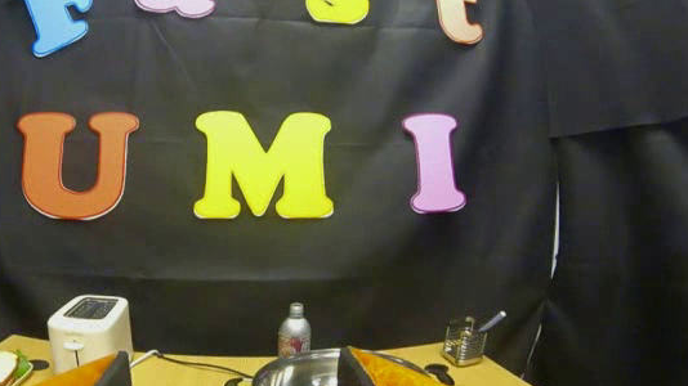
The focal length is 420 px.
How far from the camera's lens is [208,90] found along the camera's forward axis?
958mm

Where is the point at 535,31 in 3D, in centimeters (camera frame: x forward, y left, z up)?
(125.0, -71.3, 62.0)

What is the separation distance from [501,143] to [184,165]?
0.887 m

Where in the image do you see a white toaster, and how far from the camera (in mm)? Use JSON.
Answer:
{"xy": [89, 332], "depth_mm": 552}

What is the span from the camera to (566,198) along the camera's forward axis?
113.0cm

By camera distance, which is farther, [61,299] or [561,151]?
[561,151]

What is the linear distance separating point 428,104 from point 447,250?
17.93 inches

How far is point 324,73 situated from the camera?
1.065m

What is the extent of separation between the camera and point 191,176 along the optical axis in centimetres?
93.3

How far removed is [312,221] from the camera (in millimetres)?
1024

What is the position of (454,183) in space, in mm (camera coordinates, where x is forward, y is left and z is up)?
(1113, -307, 28)

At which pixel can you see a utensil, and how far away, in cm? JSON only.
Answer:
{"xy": [464, 340], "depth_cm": 80.7}

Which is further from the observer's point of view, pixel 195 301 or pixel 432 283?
pixel 432 283

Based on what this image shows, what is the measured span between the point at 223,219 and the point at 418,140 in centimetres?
56.2

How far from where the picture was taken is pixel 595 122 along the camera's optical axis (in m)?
1.085

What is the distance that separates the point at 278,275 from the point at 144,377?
435 mm

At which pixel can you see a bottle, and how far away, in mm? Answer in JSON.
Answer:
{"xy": [294, 332], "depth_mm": 713}

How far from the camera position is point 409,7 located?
1.158 meters

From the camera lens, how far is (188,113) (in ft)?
3.078
